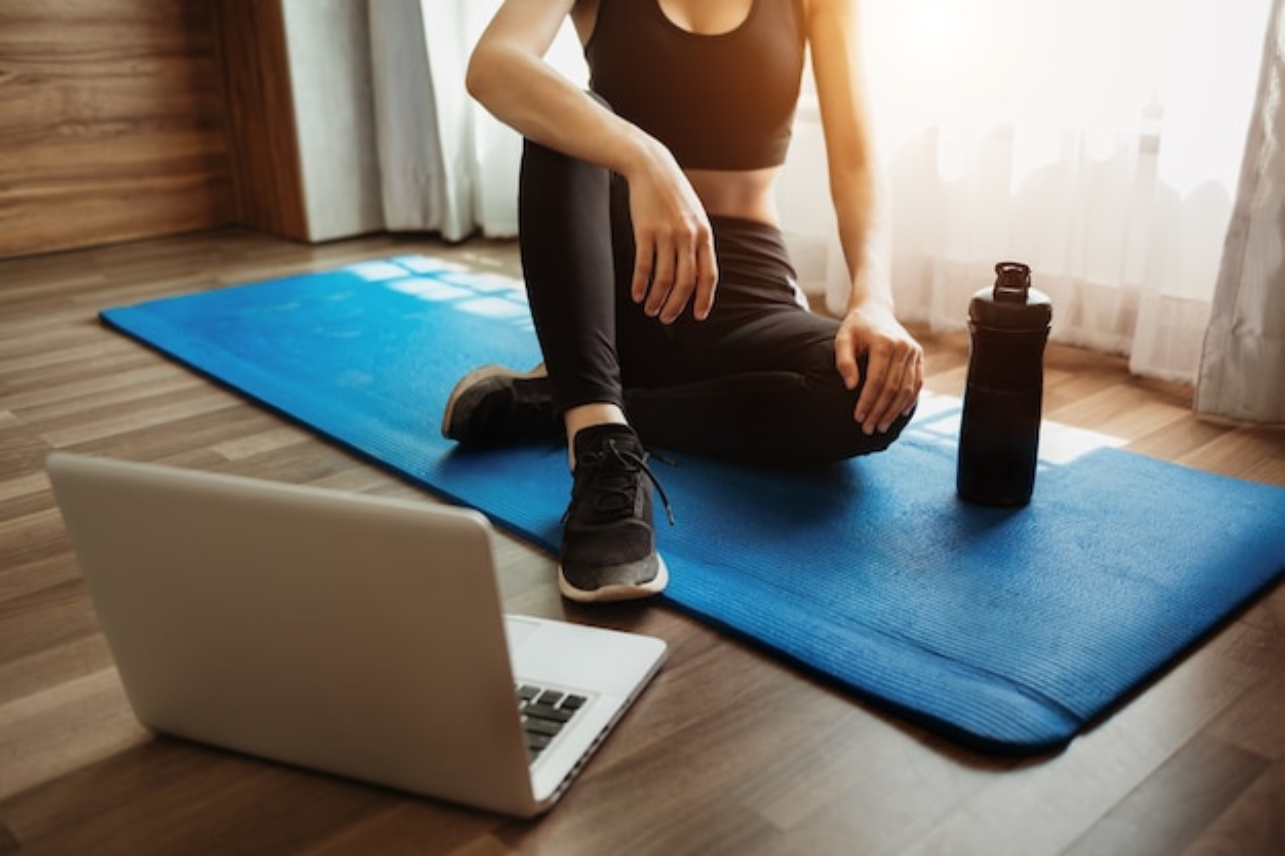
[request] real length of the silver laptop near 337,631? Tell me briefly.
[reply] The estimated length of the silver laptop near 337,631 is 0.40 metres.
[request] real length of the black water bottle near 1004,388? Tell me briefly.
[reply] The estimated length of the black water bottle near 1004,388 is 0.23 metres.
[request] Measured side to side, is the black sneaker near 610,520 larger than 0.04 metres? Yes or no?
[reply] yes
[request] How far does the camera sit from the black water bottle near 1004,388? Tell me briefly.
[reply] In this image, the depth of the black water bottle near 1004,388 is roughly 1.72 metres.
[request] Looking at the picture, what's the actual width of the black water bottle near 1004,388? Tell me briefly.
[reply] Measured across, the black water bottle near 1004,388 comes to 0.07 metres.
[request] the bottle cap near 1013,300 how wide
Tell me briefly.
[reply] Measured across, the bottle cap near 1013,300 comes to 0.07 metres.
